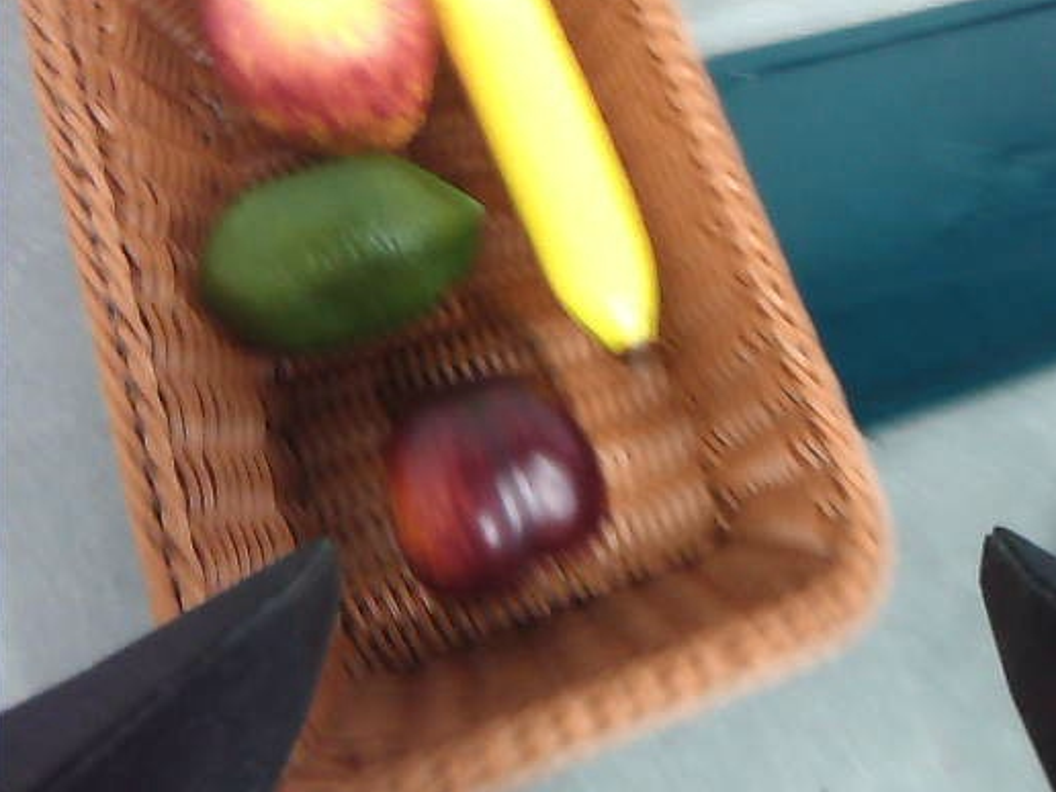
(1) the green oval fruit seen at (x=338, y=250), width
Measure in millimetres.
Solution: Roughly 55 mm.
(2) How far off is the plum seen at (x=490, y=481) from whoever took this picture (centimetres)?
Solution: 25.5 cm from the camera.
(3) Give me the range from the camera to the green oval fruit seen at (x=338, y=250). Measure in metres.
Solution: 0.274 m.
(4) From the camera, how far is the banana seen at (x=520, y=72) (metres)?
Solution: 0.311 m, roughly.
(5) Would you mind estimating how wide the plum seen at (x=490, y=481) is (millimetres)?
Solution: I'd say 57 mm.
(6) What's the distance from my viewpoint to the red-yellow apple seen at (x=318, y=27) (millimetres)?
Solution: Approximately 278 mm.
